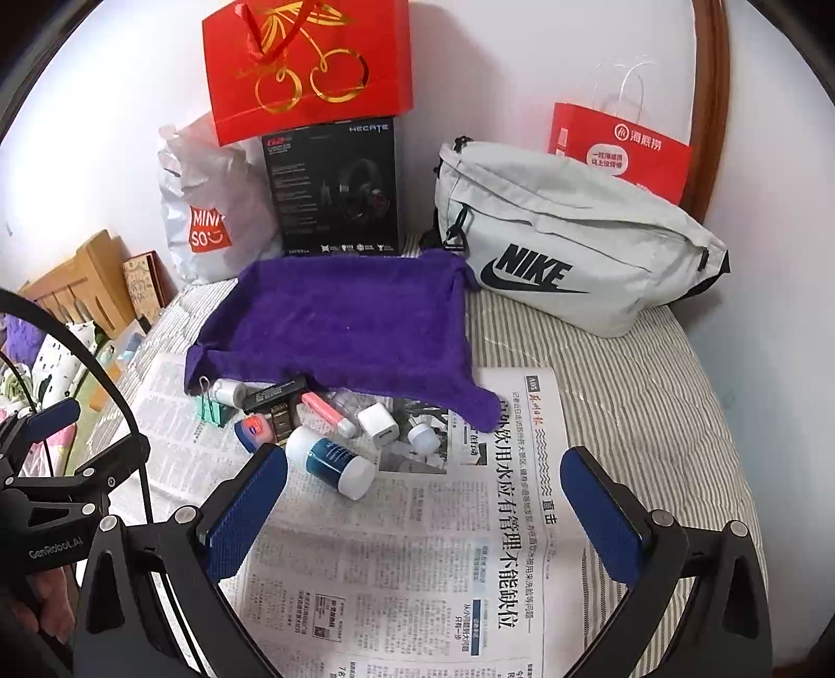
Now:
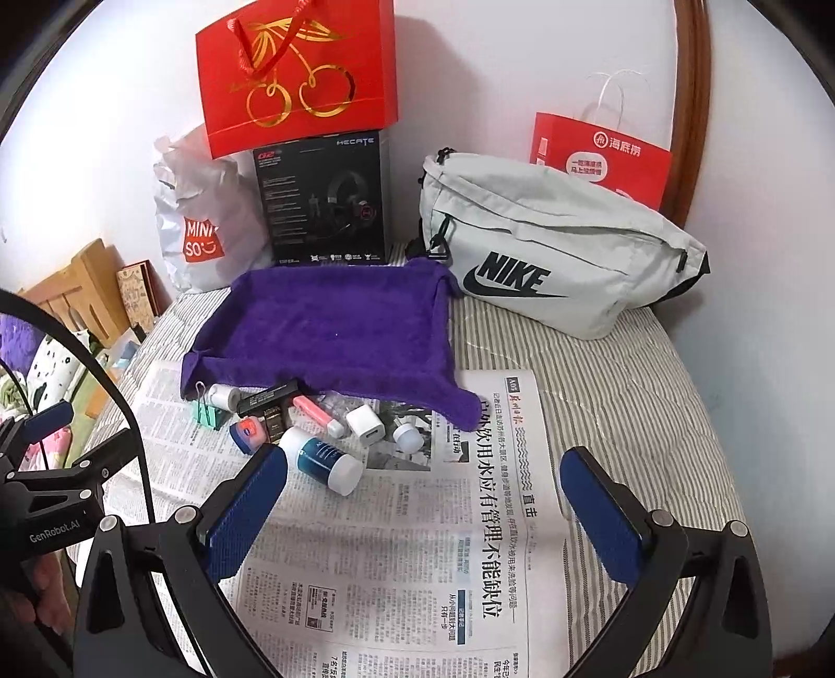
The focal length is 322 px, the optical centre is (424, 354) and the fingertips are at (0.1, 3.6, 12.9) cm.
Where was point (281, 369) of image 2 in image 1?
[287, 363]
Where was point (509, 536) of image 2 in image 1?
[527, 545]
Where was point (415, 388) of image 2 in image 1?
[425, 384]
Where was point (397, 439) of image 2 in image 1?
[412, 440]
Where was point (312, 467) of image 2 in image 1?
[321, 469]
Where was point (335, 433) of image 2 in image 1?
[346, 432]
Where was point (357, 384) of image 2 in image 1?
[366, 380]
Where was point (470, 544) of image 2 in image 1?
[487, 552]
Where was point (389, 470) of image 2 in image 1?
[402, 472]
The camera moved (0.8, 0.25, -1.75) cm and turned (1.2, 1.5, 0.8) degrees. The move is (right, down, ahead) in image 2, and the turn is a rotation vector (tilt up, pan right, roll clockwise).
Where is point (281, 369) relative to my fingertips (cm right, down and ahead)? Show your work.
Match in image 1: (287, 363)
Lens distortion: small
With the camera's turn undone = (287, 363) rotated by (-1.2, -1.5, -0.8) degrees = (277, 372)
Parallax in x = 277 - 281 = -4 px, too small to triangulate
Depth by eye ≈ 32.4 cm
Right of the camera ≈ -15.5 cm
Down from the camera ≈ 1.7 cm
Offset = (right, down, depth) - fingertips = (-15.5, 1.7, 32.4) - (0.1, 3.6, 12.9) = (-15.6, -1.9, 19.5) cm
Between the fingers? no
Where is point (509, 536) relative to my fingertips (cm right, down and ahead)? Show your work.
Match in image 1: (527, 545)
Lens distortion: too large to triangulate
Depth by eye ≈ 22.8 cm
Right of the camera ≈ 7.0 cm
Down from the camera ≈ 15.1 cm
Offset = (right, down, depth) - fingertips = (7.0, 15.1, 22.8) - (0.1, 3.6, 12.9) = (6.9, 11.5, 9.9) cm
Between the fingers? no
